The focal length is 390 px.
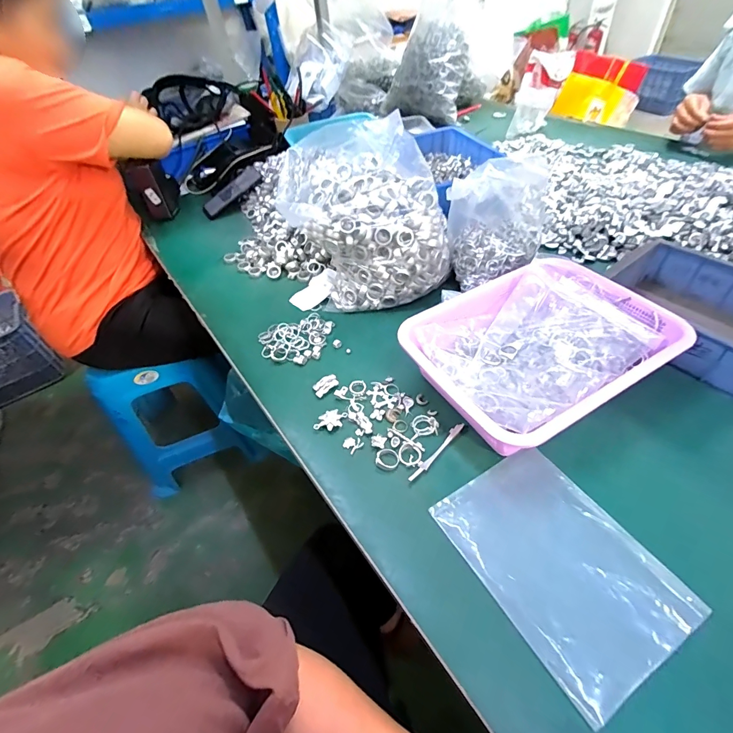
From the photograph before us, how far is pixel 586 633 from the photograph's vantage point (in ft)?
1.075

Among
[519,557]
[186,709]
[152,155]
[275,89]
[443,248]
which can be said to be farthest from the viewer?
[275,89]

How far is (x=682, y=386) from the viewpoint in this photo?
1.647 feet

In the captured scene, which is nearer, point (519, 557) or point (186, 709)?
point (186, 709)

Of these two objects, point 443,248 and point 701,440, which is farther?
point 443,248

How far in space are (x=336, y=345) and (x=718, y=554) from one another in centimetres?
48.4

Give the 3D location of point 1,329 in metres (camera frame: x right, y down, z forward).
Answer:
(-1.538, -0.155, 1.640)

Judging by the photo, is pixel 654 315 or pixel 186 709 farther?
pixel 654 315

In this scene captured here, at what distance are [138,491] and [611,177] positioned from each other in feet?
4.994

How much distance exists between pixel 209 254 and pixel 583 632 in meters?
0.835

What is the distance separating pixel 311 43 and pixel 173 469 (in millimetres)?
1359

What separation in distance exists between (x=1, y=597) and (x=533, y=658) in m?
1.426

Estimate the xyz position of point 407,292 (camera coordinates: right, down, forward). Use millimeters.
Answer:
(65, -118, 619)

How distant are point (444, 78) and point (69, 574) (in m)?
1.765

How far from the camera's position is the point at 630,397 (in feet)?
1.645

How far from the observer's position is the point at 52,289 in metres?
0.816

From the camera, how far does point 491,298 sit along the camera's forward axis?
0.550 m

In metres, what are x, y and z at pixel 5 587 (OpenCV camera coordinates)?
(-1.018, 0.621, 1.095)

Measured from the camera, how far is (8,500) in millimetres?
1267

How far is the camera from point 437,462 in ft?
1.473

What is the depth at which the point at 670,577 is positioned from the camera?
1.150 feet

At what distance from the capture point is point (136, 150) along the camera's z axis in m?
0.775

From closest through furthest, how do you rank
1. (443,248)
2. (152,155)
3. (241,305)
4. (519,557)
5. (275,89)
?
(519,557)
(443,248)
(241,305)
(152,155)
(275,89)
